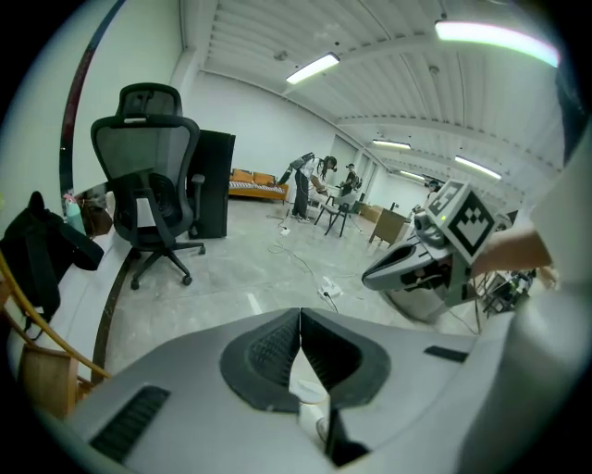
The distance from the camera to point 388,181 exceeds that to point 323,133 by 1.85 metres.
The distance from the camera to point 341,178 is 4.86 metres.
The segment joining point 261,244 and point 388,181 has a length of 6.58 metres.
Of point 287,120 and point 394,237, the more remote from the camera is point 287,120.
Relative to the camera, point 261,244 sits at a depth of 1.60 metres.
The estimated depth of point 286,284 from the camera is 1.14 metres.
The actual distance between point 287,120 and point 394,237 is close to 3.72 metres.
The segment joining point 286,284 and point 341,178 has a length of 4.91 metres.
